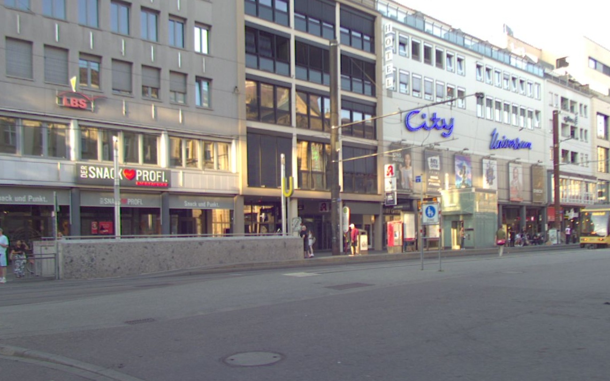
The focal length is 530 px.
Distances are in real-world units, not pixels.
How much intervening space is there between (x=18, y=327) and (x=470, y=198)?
3564 centimetres

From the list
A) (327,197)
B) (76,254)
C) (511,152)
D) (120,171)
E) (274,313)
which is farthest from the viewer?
(511,152)

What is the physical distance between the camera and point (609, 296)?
9.78 metres

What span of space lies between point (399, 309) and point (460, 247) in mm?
33139

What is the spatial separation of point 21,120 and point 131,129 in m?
5.43

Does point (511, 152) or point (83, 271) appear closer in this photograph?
point (83, 271)

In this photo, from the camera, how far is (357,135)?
136ft

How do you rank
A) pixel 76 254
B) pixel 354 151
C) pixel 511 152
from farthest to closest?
1. pixel 511 152
2. pixel 354 151
3. pixel 76 254

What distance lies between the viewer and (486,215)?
4026cm

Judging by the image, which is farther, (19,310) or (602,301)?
(19,310)

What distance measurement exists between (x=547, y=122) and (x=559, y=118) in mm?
3618

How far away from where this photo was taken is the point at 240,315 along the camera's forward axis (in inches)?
360

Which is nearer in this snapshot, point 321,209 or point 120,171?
point 120,171

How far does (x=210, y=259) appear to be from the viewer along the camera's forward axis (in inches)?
925

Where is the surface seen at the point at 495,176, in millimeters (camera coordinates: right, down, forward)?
(19148, -1367, 53828)

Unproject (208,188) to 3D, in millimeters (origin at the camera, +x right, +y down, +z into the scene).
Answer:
(-5799, -85, 32082)

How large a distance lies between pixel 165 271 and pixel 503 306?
52.8 ft

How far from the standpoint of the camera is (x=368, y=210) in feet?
135

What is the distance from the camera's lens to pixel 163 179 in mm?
30060

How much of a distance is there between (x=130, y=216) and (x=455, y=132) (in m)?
30.6

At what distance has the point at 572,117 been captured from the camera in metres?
67.5

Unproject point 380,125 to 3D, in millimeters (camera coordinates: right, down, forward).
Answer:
(5974, -4953, 42675)

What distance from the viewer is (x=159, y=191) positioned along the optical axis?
1183 inches
